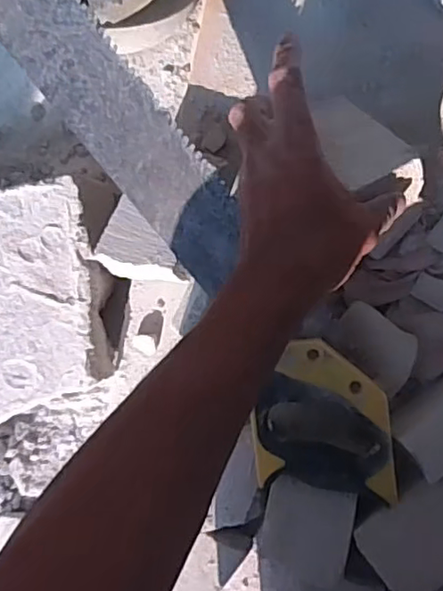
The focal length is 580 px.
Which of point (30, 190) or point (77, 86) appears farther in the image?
point (30, 190)

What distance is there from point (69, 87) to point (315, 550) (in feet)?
1.388

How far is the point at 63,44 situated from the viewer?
0.434 m

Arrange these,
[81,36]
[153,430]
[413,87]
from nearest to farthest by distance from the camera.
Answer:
[153,430] → [81,36] → [413,87]

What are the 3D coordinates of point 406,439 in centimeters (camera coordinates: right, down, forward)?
(14.7, 11.2, 45.1)

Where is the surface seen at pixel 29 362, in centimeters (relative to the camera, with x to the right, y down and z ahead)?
(-16.6, 5.6, 54.0)

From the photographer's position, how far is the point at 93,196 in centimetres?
52.7

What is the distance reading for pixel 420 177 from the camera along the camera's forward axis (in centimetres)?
43.2

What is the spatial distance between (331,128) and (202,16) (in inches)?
9.78

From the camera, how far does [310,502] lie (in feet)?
1.616

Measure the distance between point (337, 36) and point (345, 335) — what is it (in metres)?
0.288

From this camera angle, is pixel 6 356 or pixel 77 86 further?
pixel 6 356

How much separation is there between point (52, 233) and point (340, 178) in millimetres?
277

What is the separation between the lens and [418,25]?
1.680 ft

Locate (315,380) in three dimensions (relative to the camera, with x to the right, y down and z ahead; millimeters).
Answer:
(75, 65, 455)

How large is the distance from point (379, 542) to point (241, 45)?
0.468 meters

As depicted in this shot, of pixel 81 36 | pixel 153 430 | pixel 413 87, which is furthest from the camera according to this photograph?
pixel 413 87

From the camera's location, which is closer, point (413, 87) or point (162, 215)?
point (162, 215)

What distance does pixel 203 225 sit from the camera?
1.476 feet

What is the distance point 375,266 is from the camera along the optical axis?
0.497m

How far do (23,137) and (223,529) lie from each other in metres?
0.435

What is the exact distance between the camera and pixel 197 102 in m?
0.573

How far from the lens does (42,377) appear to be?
1.760ft
